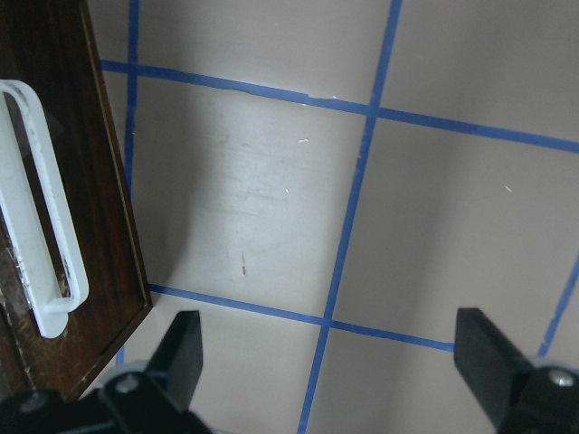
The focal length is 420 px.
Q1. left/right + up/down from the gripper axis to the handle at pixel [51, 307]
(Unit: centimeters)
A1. left 19.5, down 6.0

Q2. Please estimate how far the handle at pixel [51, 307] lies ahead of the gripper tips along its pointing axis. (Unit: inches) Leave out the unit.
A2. 5.4

